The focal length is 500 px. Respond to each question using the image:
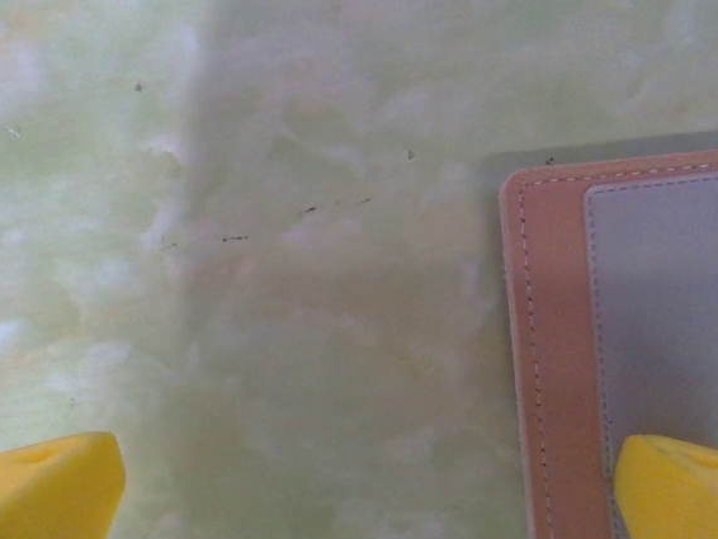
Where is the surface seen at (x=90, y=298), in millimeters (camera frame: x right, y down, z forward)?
(-58, 6, 107)

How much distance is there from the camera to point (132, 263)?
10.7 cm

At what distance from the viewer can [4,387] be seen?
10.8 centimetres

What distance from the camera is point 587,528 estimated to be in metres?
0.096

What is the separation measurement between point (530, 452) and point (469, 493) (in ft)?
0.048

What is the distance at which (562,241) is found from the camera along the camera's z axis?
10.0 cm

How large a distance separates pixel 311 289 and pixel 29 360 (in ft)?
0.209

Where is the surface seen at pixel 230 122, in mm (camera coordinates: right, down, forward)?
(-28, -32, 107)

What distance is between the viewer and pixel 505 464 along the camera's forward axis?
0.323 ft

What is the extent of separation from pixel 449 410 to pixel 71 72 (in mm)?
110

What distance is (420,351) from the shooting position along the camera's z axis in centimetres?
10.1

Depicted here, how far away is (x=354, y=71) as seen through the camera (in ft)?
0.348

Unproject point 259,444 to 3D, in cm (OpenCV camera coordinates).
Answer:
(-2.1, 3.6, 10.3)

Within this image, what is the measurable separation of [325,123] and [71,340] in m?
0.072

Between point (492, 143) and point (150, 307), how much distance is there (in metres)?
0.080

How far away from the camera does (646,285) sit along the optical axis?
9.8cm

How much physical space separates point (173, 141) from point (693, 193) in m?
0.108

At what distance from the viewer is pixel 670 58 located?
0.331 ft
